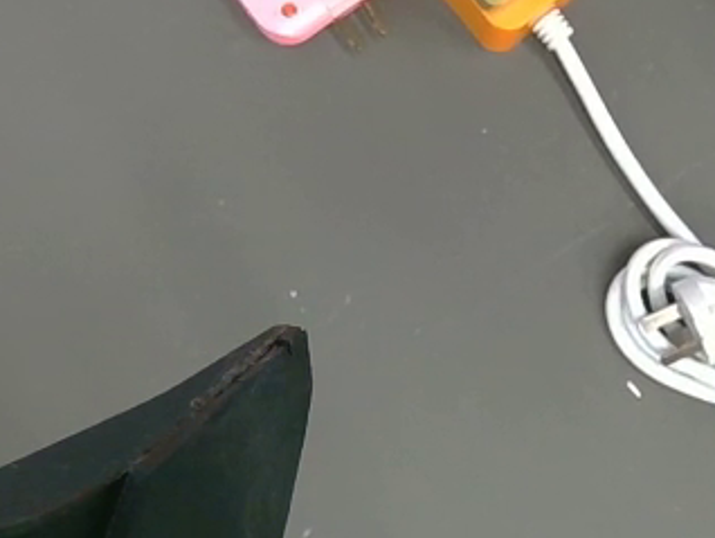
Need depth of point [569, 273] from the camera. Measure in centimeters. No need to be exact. About 35 centimeters
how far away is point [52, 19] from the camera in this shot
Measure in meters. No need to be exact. About 0.36 meters
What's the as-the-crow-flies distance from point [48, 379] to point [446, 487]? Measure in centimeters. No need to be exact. About 16 centimeters
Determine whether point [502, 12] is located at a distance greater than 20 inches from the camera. Nope
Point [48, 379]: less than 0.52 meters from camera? Yep
